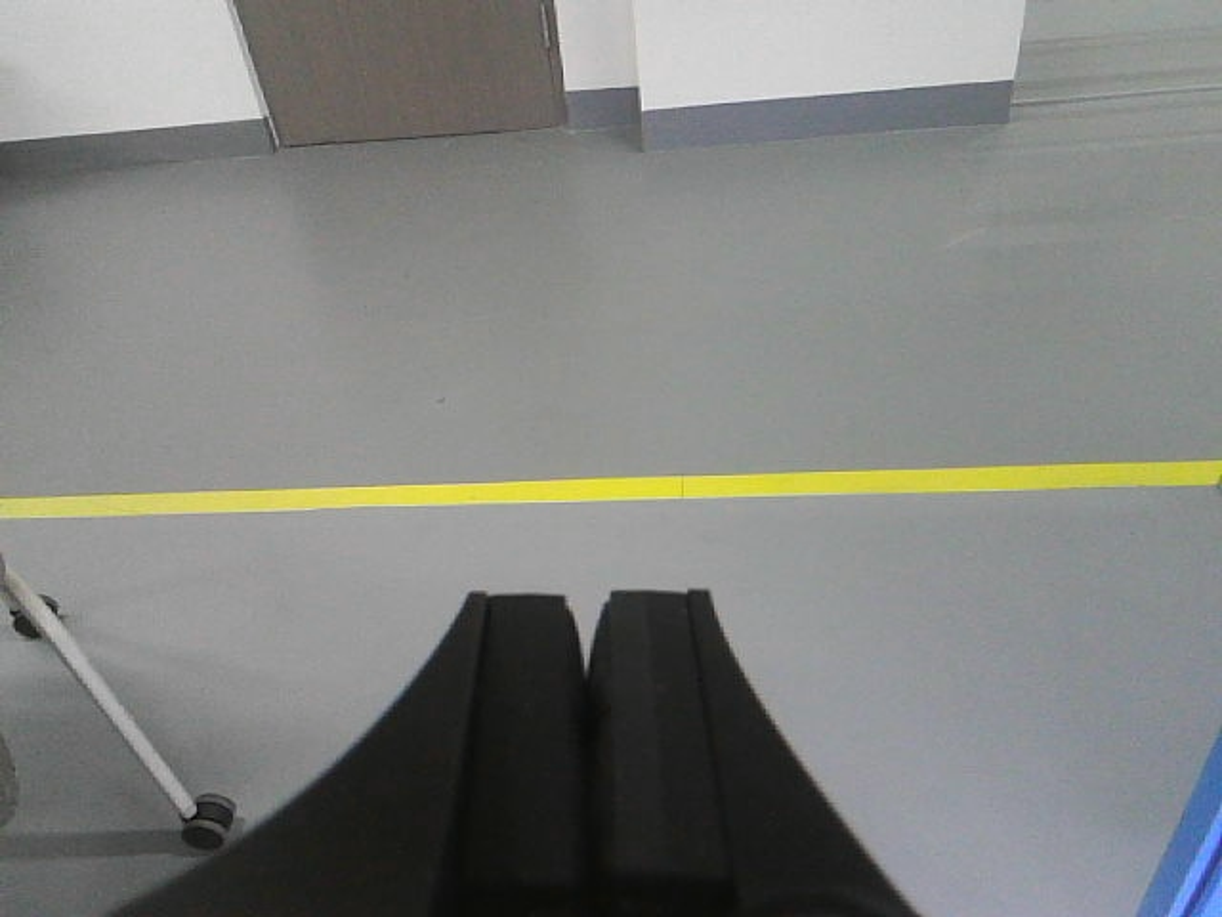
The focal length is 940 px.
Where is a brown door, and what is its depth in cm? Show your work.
Location: (403, 67)
Opposite edges: (256, 73), (562, 73)
Apparent size = 562 - 256 = 306 px
Actual size ≈ 93.8 cm
Distance = focal length × actual size / apparent size = 940 × 93.8 / 306 = 288.1 cm
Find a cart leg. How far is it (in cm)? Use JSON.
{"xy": [107, 707], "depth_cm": 99.8}
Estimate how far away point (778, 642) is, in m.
1.229
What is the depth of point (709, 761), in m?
0.098
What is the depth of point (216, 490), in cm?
164.9
